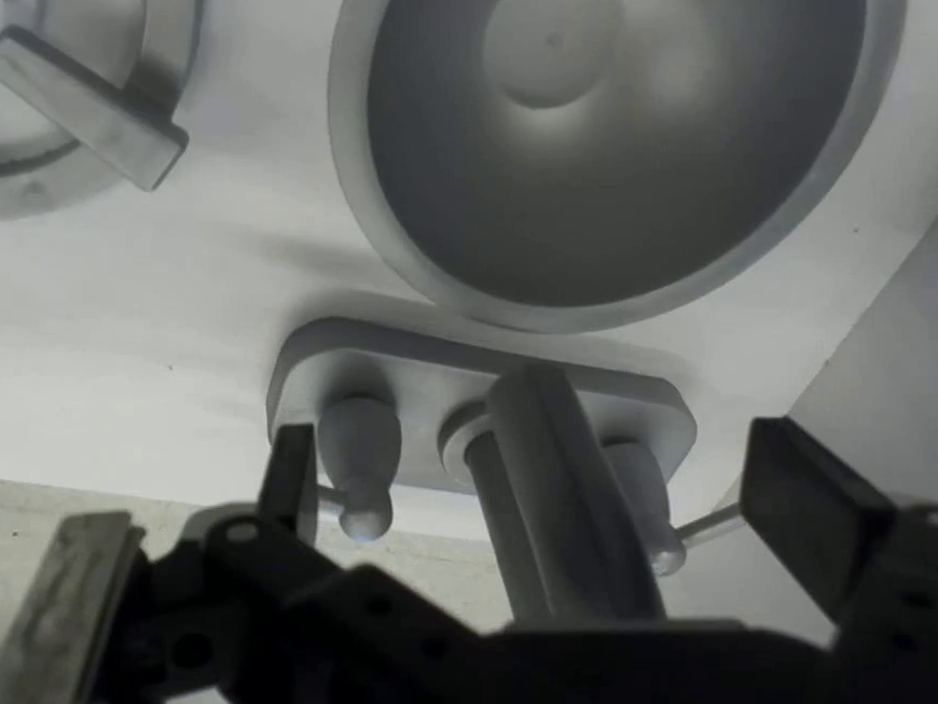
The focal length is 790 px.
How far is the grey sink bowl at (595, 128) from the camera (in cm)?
23.6
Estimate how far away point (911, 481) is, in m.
0.25
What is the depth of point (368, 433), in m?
0.26
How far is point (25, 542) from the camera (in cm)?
91.4
